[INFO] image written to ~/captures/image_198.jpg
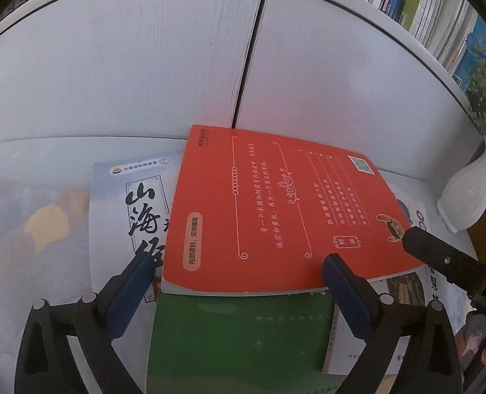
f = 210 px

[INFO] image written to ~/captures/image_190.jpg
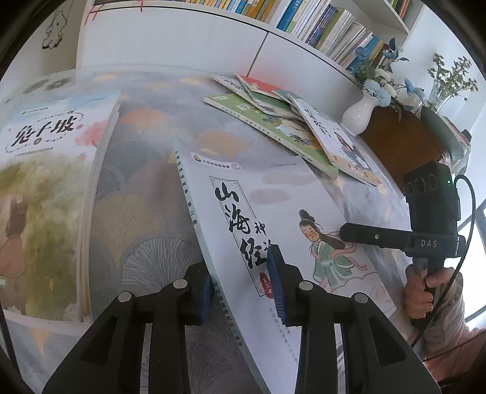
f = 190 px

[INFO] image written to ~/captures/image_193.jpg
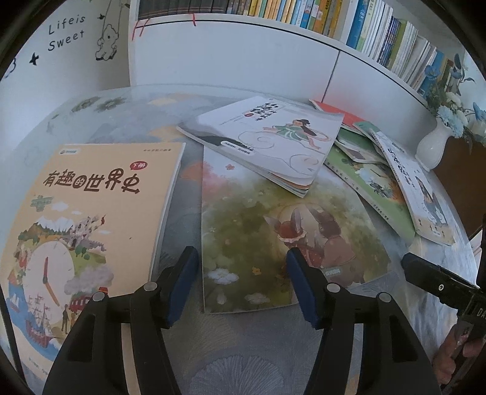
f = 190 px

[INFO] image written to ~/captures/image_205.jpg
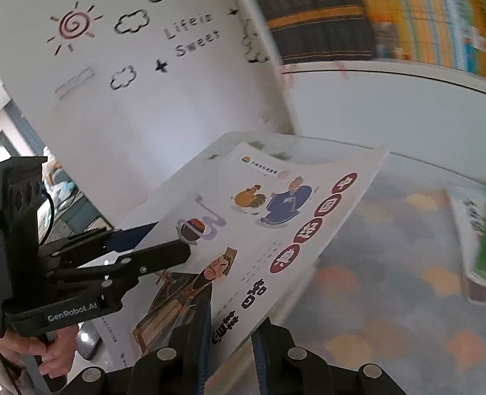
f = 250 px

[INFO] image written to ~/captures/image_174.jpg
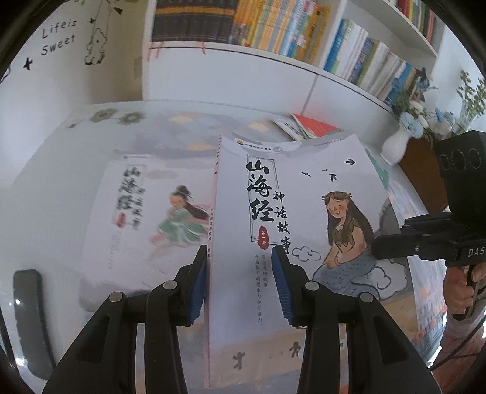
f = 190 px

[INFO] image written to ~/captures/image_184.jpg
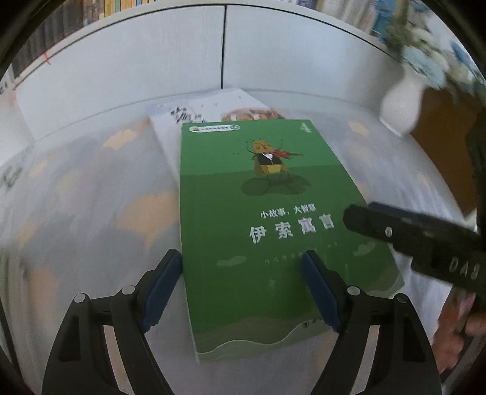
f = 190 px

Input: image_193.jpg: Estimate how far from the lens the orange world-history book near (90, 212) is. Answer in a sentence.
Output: The camera sees the orange world-history book near (90, 212) at a depth of 3.9 inches.
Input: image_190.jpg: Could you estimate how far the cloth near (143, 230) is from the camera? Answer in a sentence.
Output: In camera coordinates, the cloth near (143, 230) has a depth of 4.3 inches.
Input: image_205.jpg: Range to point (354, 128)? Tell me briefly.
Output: The range from the camera to point (354, 128) is 17.9 inches.
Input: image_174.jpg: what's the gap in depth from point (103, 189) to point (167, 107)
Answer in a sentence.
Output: Relative to the camera, point (167, 107) is deeper than point (103, 189) by 9.8 inches.
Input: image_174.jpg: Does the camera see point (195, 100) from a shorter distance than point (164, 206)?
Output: Nope.
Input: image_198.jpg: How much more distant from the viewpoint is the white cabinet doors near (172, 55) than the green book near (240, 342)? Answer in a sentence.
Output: Depth-wise, the white cabinet doors near (172, 55) exceeds the green book near (240, 342) by 2.2 inches.
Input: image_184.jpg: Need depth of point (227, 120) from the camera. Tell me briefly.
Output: The depth at point (227, 120) is 8.3 inches.
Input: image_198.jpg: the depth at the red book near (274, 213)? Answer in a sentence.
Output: The distance between the lens and the red book near (274, 213) is 5.3 inches.
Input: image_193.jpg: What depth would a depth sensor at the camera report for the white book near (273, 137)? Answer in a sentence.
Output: From the lens, the white book near (273, 137) is about 8.1 inches away.
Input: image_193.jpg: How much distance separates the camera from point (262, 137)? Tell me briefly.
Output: The picture puts point (262, 137) at a depth of 8.1 inches.
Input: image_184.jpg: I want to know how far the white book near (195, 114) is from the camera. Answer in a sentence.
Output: From the lens, the white book near (195, 114) is about 8.9 inches away.
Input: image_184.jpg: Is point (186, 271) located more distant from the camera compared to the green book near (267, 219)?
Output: Nope.
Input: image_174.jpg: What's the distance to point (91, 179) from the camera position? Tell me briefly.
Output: The depth of point (91, 179) is 9.4 inches.
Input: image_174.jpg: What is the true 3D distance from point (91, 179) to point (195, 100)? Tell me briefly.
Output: Straight-line distance, point (91, 179) to point (195, 100): 14.8 inches.
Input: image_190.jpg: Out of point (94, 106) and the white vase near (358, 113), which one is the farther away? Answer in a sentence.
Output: From the camera's viewpoint, the farther of point (94, 106) and the white vase near (358, 113) is the white vase near (358, 113).
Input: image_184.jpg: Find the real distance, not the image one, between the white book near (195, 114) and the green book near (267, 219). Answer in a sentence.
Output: The Euclidean distance from the white book near (195, 114) to the green book near (267, 219) measures 7.1 inches.
